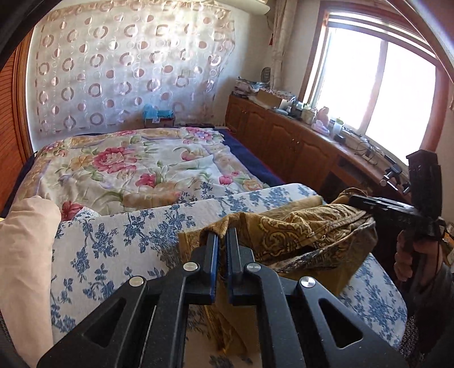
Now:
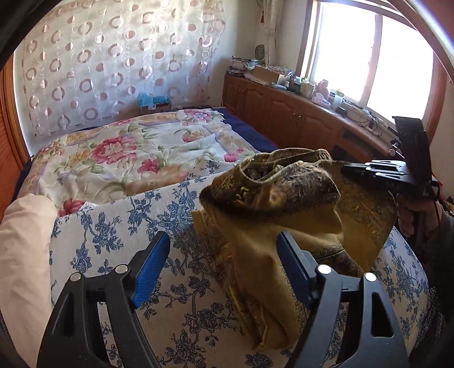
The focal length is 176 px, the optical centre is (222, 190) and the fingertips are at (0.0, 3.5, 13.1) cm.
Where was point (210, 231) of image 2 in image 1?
[192, 251]
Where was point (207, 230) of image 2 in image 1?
[189, 249]
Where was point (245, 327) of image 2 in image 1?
[211, 332]
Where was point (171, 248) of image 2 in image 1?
[158, 261]
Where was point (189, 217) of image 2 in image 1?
[176, 236]
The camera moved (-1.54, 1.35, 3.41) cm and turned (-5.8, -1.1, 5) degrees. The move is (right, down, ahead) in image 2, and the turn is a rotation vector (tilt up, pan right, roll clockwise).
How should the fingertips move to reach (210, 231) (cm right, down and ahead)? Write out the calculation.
In image 1: (192, 251)
Lens distortion: small
Without the rotation = (192, 251) rotated by (5.8, 1.1, -5) degrees = (201, 234)
Disparity in x = 201 − 210 = -9 px, too small to triangulate
Depth ≈ 17.5 cm
Right of the camera = (x − centre x) × depth ÷ focal length = (210 − 222) × 17.5 ÷ 176 = -1.2 cm
Down from the camera = (y − centre y) × depth ÷ focal length = (231 − 190) × 17.5 ÷ 176 = 4.1 cm
From the fingertips = (right, down, depth) − fingertips = (-1.2, 4.1, 17.5) − (0.0, 3.5, 13.1) = (-1.2, 0.6, 4.4) cm
Between the fingers? no
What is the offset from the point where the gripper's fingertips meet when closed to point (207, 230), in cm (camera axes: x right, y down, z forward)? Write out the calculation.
In image 1: (189, 249)
Lens distortion: small
Without the rotation = (189, 249) rotated by (5.8, 1.1, -5) degrees = (198, 232)
Disparity in x = 198 − 207 = -9 px, too small to triangulate
Depth ≈ 17.8 cm
Right of the camera = (x − centre x) × depth ÷ focal length = (207 − 222) × 17.8 ÷ 176 = -1.5 cm
Down from the camera = (y − centre y) × depth ÷ focal length = (230 − 190) × 17.8 ÷ 176 = 4.0 cm
From the fingertips = (right, down, depth) − fingertips = (-1.5, 4.0, 17.8) − (0.0, 3.5, 13.1) = (-1.5, 0.5, 4.7) cm
Between the fingers? no
